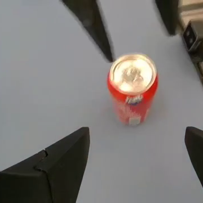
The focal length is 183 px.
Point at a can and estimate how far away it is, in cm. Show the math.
Position in the image: (132, 87)
Opposite edges: (108, 89), (156, 89)
Size in pixels = 156 − 108 = 48 px
Physical size ≈ 5.6 cm
Depth = focal length × physical size / size in pixels = 183 × 5.6 / 48 = 21.3 cm
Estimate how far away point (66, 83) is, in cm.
34.0
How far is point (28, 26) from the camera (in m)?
0.388
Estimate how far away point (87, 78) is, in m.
0.344
